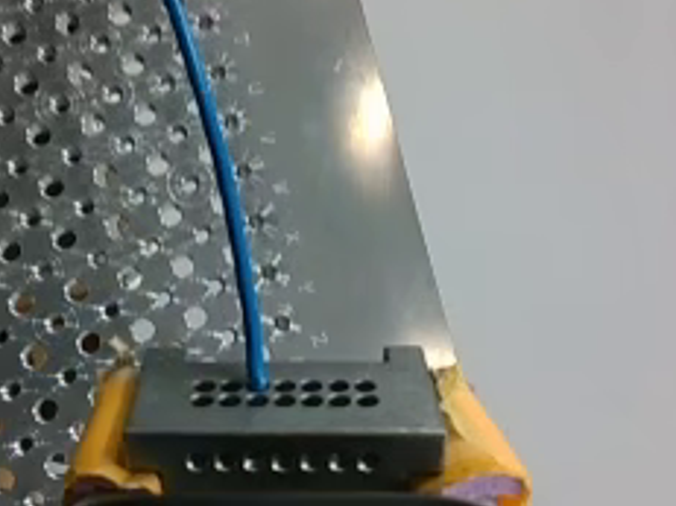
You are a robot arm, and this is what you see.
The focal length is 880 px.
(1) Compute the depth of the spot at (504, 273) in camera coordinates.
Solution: 35.9 cm
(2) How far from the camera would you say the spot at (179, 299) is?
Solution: 32.0 cm
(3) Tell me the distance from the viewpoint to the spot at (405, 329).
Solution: 33.4 cm
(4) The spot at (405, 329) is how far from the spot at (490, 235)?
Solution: 5.6 cm
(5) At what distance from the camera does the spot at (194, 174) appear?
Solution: 32.7 cm
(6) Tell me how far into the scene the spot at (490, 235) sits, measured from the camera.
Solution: 35.9 cm
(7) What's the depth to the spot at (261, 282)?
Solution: 32.7 cm
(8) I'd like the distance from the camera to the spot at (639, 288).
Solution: 36.9 cm
